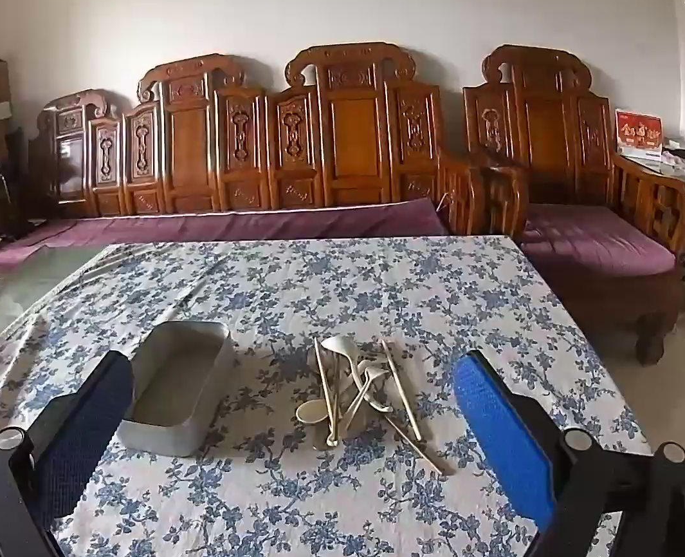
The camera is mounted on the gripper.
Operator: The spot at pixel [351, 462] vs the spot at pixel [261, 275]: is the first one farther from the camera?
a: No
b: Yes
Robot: a
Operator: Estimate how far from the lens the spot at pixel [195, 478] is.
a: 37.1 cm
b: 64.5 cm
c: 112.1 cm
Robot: a
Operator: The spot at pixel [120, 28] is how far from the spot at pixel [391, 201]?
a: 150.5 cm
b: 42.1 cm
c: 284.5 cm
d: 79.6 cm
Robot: a
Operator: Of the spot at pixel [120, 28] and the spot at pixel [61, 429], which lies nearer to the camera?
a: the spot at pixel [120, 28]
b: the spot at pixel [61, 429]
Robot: b
